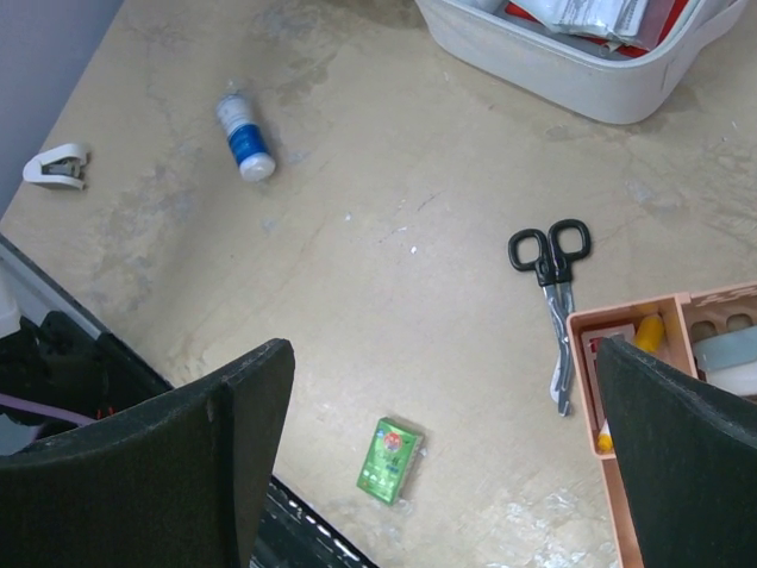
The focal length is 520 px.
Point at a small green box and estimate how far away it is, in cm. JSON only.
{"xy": [396, 441], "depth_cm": 40.2}
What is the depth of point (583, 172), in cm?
40.6
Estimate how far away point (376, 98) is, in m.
0.472
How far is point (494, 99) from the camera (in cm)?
43.7
